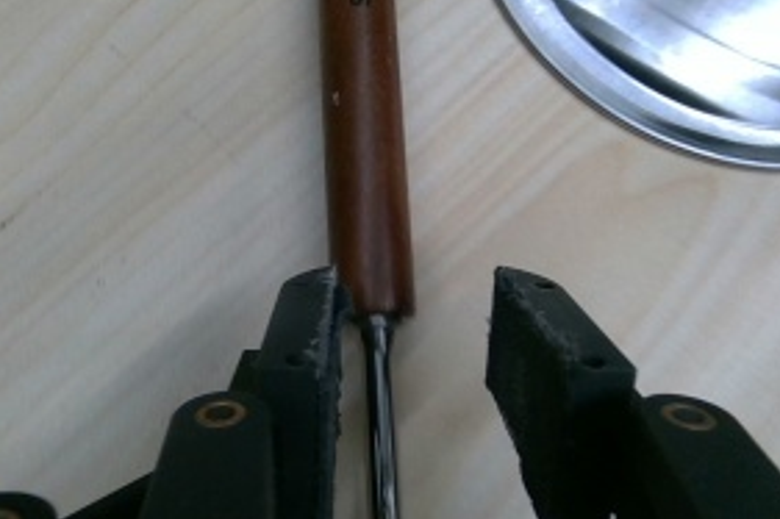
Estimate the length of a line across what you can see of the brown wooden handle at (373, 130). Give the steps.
Real span ≈ 1.7 cm
Edge pixels: (325, 134), (400, 129)
Apparent span = √((400 - 325)² + (134 - 129)²) = 75 px
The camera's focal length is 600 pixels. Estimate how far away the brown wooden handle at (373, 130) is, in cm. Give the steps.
Depth = focal length × real span / apparent span = 600 × 1.7 / 75 = 13.6 cm
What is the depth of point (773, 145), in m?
0.144
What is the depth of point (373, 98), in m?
0.133
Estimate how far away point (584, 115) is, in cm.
14.6
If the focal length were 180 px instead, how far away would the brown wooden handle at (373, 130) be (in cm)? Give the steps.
Depth = focal length × real span / apparent span = 180 × 1.7 / 75 = 4.1 cm
